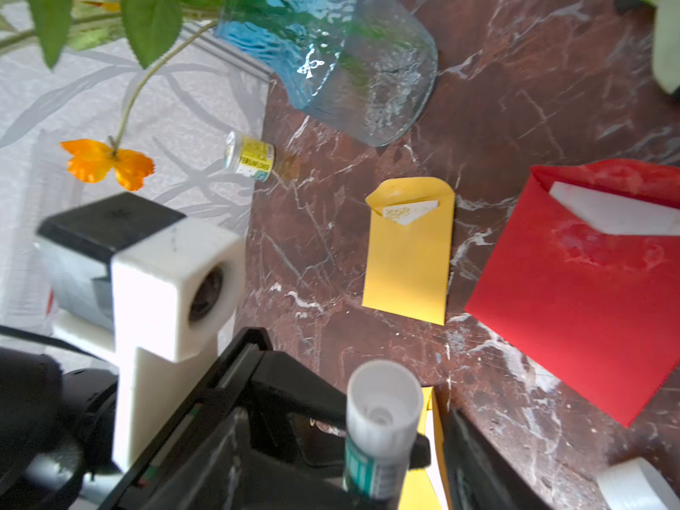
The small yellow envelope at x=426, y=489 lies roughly 0.21 m from the fingertips.
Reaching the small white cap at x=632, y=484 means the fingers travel 0.14 m to the right, 0.07 m down and 0.02 m forward.
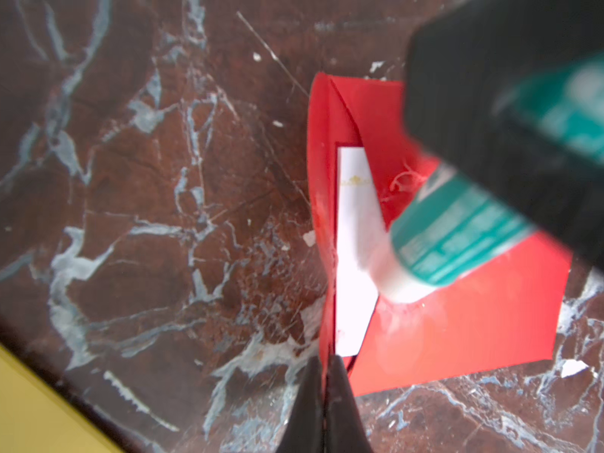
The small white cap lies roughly 0.04 m from the fingertips.
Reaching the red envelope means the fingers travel 0.07 m to the right, 0.00 m up and 0.02 m forward.
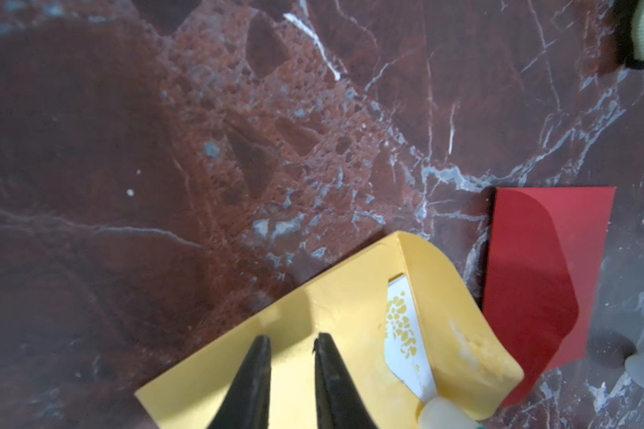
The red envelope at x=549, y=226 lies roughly 0.12 m from the fingertips.
